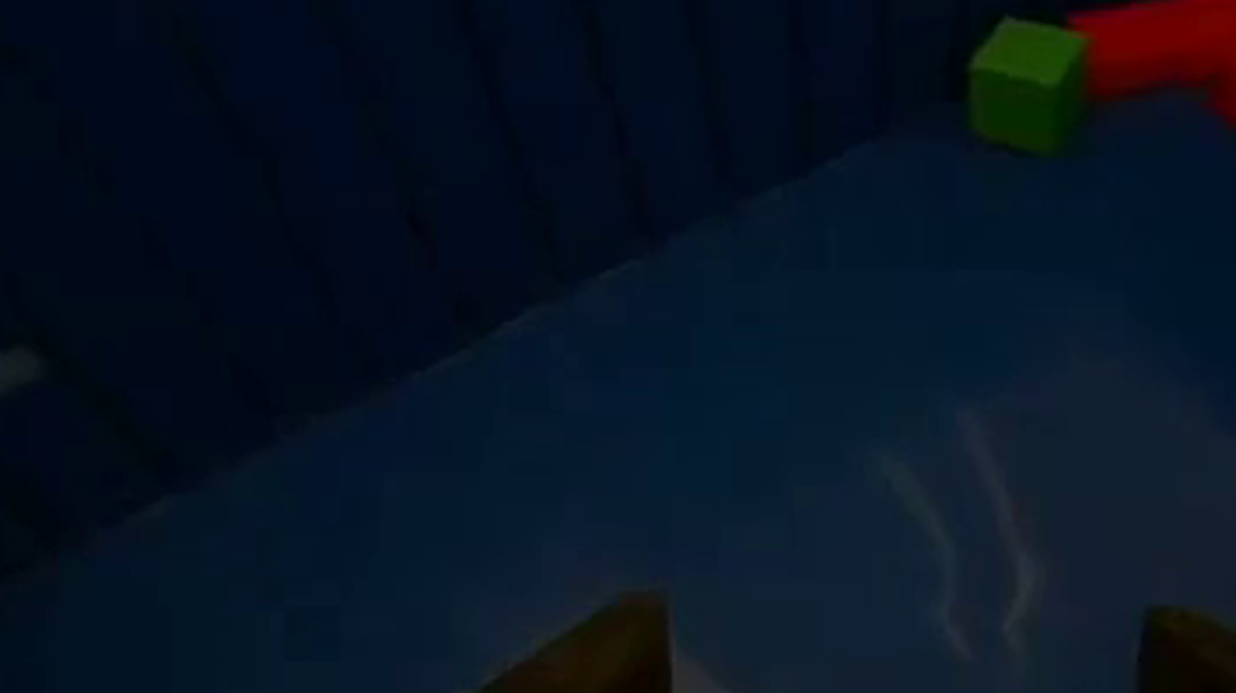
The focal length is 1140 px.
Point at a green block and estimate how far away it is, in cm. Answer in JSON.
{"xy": [1024, 71], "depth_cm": 36.5}
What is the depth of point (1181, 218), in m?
0.353
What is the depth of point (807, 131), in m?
0.378
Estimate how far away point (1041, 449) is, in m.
0.303
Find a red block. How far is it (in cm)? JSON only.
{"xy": [1164, 43], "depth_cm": 38.4}
